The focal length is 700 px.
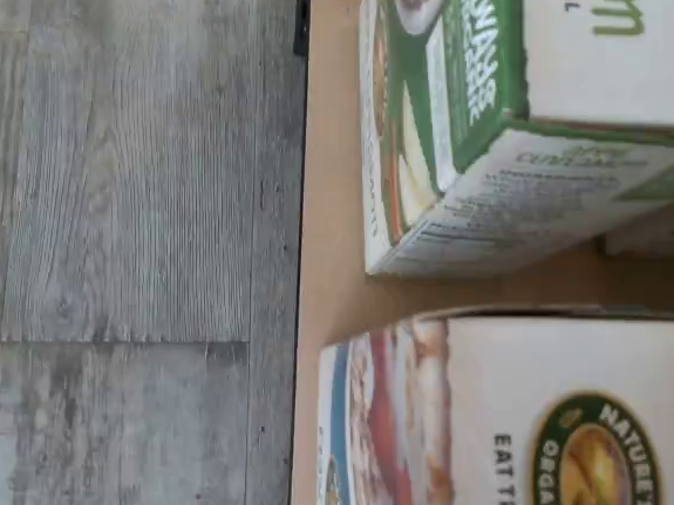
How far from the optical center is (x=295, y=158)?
41.2 cm

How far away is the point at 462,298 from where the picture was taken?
1.042 feet

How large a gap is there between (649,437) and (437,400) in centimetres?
3.4

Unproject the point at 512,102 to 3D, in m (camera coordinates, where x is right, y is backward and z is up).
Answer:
(0.030, -0.122, 0.026)

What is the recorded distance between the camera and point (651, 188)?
0.159 m

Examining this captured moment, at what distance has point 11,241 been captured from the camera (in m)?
0.396

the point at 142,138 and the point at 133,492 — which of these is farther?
the point at 142,138

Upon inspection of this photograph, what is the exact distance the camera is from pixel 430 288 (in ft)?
1.043

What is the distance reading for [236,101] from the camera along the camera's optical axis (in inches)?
16.41

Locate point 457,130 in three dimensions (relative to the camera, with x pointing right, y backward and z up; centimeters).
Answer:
(2.6, -14.9, 2.6)

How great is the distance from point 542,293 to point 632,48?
0.207 m

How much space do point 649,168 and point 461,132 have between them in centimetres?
3.9

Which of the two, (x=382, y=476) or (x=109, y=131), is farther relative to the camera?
(x=109, y=131)

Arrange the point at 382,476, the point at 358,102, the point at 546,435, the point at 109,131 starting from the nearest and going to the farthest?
the point at 546,435
the point at 382,476
the point at 358,102
the point at 109,131

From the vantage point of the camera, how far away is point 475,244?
22.7 cm

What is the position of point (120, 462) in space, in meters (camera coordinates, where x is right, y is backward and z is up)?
(-0.114, -0.376, -0.110)

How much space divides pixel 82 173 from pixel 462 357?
340mm

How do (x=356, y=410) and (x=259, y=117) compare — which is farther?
(x=259, y=117)

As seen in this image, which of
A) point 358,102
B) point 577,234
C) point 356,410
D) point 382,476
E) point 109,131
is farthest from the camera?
point 109,131

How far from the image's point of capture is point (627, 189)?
0.522 feet

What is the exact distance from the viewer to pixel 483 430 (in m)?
0.110

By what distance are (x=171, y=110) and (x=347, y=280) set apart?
16.7 centimetres

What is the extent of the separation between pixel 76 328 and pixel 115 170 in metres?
0.091
